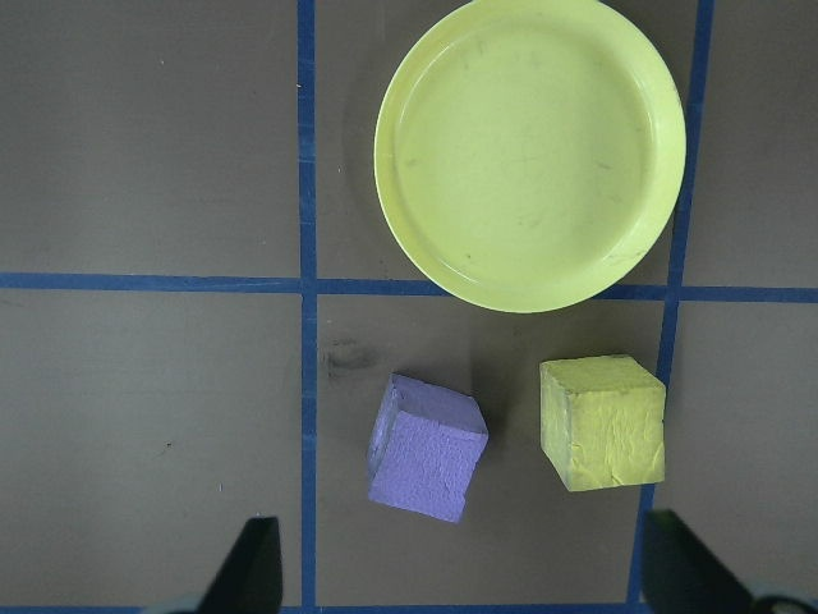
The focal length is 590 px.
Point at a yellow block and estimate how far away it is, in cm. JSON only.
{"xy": [602, 422], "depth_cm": 34.1}
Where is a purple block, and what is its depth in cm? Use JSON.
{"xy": [426, 448], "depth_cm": 33.6}
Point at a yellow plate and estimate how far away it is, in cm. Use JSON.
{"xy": [531, 151], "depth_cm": 36.1}
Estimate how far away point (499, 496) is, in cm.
41.2
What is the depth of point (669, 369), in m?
0.398
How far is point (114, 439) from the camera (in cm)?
39.0
